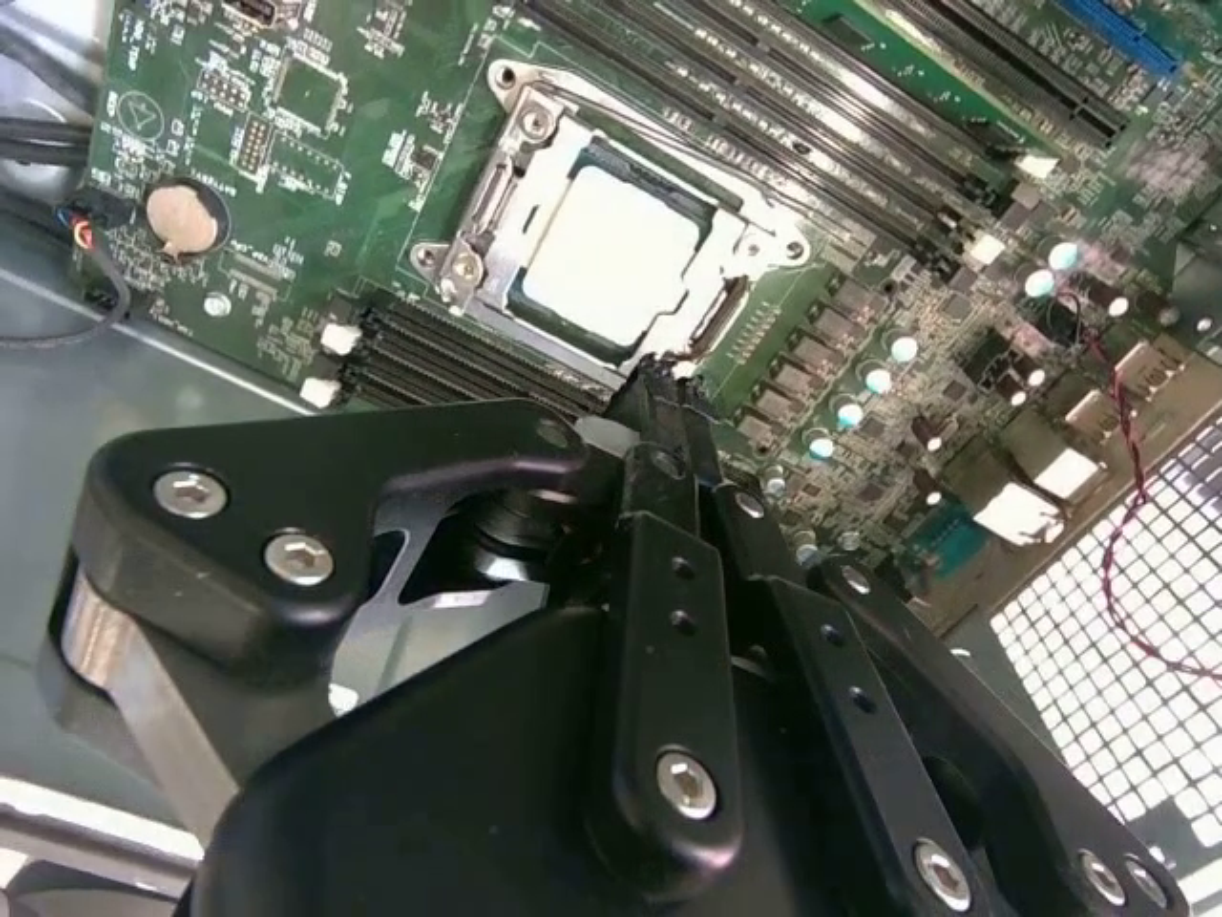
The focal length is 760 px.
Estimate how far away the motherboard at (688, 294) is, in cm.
23.2
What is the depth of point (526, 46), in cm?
19.6
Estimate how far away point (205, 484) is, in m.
0.072
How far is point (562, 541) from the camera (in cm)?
11.2
